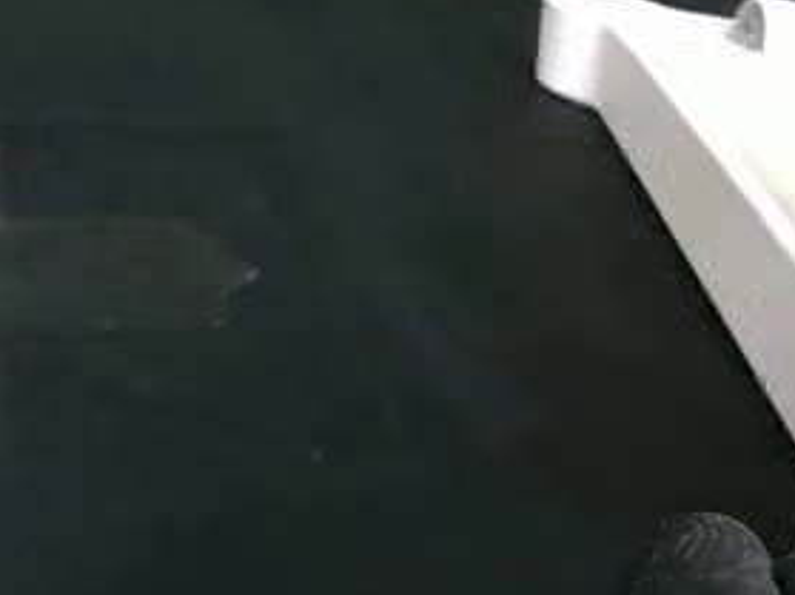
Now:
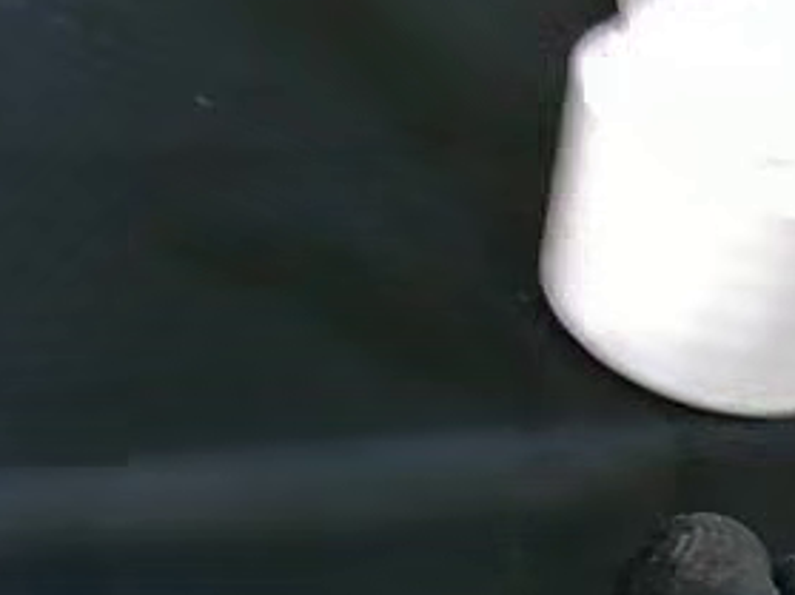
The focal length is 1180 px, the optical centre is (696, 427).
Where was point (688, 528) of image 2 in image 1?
on the gripper
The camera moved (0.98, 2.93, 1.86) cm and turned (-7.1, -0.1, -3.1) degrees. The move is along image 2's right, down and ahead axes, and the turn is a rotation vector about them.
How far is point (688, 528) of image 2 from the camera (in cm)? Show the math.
Same point in image 1: it moves with the camera, so can't triangulate
Estimated depth ≈ 9.3 cm
